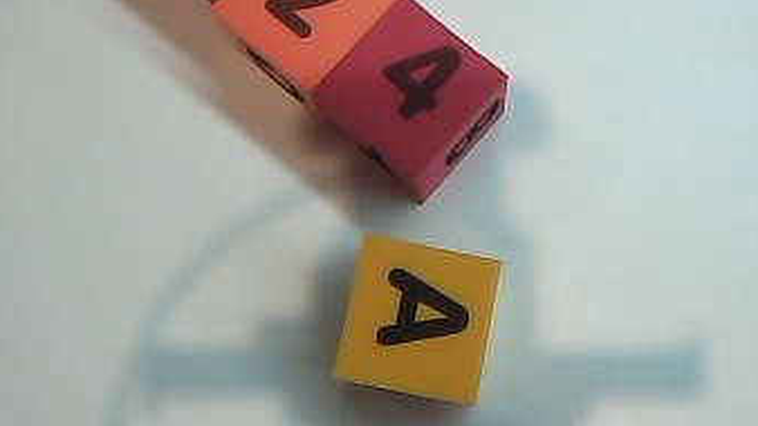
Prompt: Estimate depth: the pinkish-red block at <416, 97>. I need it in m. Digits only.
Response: 0.364

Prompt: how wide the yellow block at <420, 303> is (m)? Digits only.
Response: 0.048

